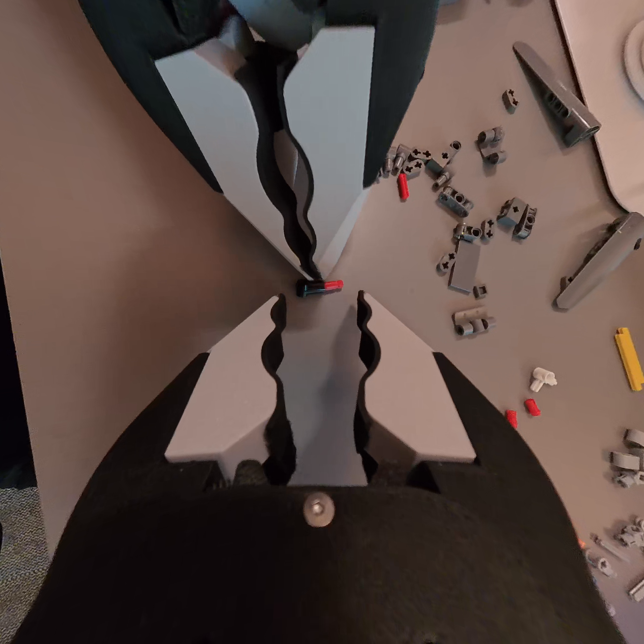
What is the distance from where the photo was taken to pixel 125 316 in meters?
0.142

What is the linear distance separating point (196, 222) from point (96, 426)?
0.118m

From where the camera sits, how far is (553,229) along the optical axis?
0.630 ft

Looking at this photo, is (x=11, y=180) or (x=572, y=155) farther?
(x=572, y=155)

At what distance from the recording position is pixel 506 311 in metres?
0.180

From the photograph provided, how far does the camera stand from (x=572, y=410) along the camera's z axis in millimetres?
180

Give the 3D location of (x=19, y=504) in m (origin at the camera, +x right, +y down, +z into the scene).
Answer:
(-0.825, 0.500, 0.738)

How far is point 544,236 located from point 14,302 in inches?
12.57

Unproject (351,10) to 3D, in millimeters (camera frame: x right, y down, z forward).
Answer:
(7, -72, 63)

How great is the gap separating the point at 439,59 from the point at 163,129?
0.206 m

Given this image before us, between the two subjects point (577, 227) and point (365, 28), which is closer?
point (365, 28)

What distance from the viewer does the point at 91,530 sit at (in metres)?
0.050

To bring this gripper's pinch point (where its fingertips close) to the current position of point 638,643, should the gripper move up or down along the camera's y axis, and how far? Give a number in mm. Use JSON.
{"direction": "down", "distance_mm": 217}

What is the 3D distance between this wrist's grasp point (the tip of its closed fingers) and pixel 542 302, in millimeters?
154

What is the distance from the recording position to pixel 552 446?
0.573 ft

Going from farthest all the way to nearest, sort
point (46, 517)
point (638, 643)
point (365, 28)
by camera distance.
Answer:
point (638, 643) > point (46, 517) > point (365, 28)

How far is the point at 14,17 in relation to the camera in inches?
5.78

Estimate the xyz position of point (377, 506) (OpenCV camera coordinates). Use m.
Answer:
(0.010, 0.034, 0.050)

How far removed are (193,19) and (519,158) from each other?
21.7 cm

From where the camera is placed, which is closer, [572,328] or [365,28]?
[365,28]

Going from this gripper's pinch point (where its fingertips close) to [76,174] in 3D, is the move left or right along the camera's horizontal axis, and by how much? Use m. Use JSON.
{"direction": "left", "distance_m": 0.132}

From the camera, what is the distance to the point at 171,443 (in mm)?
64

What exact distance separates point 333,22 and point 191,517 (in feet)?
0.364

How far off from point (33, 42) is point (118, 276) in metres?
0.137

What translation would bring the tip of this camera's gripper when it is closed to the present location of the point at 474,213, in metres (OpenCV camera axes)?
(0.103, -0.058, 0.031)

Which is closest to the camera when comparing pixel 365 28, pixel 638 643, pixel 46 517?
pixel 365 28

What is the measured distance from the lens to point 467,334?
0.548 ft
